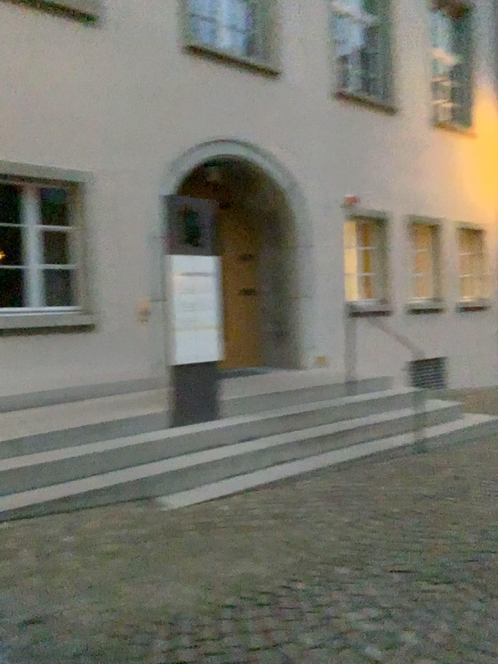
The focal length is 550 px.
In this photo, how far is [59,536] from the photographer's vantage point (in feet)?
10.5

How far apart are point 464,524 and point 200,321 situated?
2.65 meters

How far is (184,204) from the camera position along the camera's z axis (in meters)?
4.91

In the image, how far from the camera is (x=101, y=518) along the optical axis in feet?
11.5

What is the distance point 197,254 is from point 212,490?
2.04m

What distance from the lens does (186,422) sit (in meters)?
4.90

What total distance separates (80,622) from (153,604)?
335 millimetres

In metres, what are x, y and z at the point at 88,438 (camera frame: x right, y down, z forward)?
(-1.25, 0.89, 4.33)

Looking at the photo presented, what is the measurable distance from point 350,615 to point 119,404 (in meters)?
2.70

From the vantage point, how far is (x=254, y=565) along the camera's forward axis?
9.81 feet

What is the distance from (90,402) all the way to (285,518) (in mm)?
1936

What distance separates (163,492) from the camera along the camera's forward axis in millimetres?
3980

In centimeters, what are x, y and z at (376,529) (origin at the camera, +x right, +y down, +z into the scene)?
(82, 131, 356)

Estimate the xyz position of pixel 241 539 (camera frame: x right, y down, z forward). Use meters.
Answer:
(-0.04, 1.29, 3.32)

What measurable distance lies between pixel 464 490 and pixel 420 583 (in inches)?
67.8

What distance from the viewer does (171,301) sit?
478 cm

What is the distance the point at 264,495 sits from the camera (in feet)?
13.5

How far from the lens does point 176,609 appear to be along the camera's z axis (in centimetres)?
251
